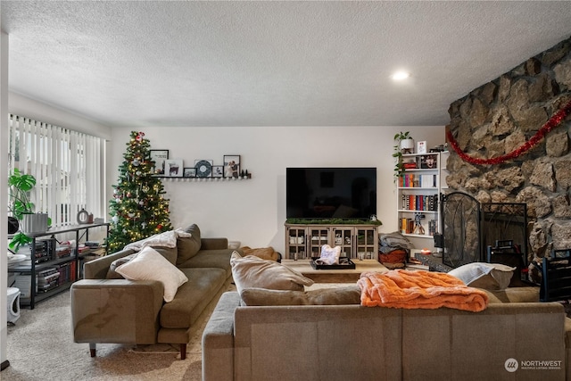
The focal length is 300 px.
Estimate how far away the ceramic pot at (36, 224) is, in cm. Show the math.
Edge pixels: (20, 223), (48, 223)
Actual size ~ 32.4 cm
Size in pixels = 48 - 20 = 28 px
Distance from the camera = focal length * actual size / size in pixels = 300 * 32.4 / 28 = 347.1 cm
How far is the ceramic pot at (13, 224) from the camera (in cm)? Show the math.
Edge pixels: (13, 216), (13, 234)
Actual size ~ 19.9 cm
Size in pixels = 234 - 216 = 18 px
Distance from the camera = focal length * actual size / size in pixels = 300 * 19.9 / 18 = 331.7 cm
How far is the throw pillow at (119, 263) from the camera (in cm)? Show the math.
Edge pixels: (106, 278), (137, 253)
Actual size ~ 32.9 cm
Size in pixels = sqrt((137 - 106)**2 + (278 - 253)**2) = 40 px
Distance from the camera = focal length * actual size / size in pixels = 300 * 32.9 / 40 = 246.8 cm
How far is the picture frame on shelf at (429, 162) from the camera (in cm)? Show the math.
Edge pixels: (419, 160), (437, 160)
Actual size ~ 30.1 cm
Size in pixels = 437 - 419 = 18 px
Distance from the camera = focal length * actual size / size in pixels = 300 * 30.1 / 18 = 501.7 cm
